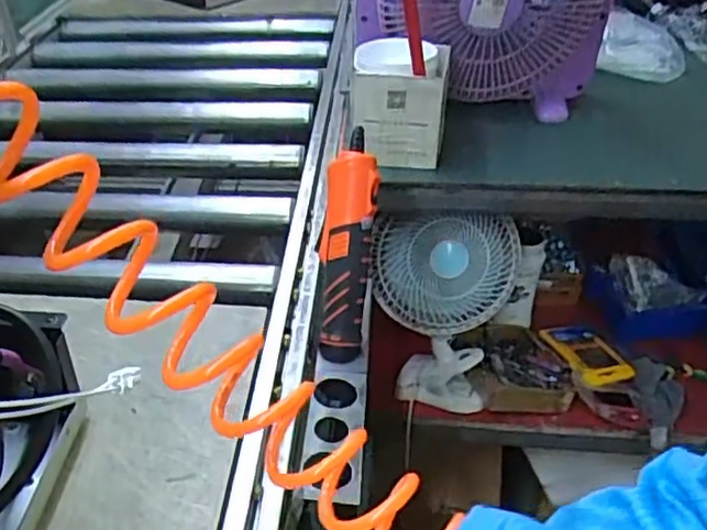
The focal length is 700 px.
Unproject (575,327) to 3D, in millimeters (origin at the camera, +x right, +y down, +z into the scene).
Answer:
(369, 107, 1223)

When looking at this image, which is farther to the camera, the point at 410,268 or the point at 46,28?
the point at 46,28

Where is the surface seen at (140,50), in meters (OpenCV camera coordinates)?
(-0.423, -0.423, 1.385)

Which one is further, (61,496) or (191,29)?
(191,29)

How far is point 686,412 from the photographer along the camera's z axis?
109.1 cm

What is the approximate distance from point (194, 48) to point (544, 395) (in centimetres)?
89.9

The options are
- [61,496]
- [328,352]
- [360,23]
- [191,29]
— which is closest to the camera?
[61,496]

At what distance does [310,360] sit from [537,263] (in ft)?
2.112

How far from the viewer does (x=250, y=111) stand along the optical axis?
110.5 cm

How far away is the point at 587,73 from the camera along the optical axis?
3.320 ft

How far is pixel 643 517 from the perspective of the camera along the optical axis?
35.2 cm

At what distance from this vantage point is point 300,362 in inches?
24.78

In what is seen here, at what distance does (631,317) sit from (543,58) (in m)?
0.489

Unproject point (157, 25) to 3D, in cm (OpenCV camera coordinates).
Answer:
(-41.1, -49.7, 147.3)

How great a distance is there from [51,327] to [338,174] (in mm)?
285

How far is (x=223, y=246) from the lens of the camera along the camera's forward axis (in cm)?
91.4

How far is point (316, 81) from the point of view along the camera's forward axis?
124.0cm

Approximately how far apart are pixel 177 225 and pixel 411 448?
0.503 m

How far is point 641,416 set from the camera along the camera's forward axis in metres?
1.078

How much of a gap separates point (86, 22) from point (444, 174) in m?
1.024

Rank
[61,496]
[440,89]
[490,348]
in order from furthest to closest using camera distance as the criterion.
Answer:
[490,348], [440,89], [61,496]

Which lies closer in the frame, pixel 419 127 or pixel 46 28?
pixel 419 127

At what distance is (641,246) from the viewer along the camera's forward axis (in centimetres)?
137.3
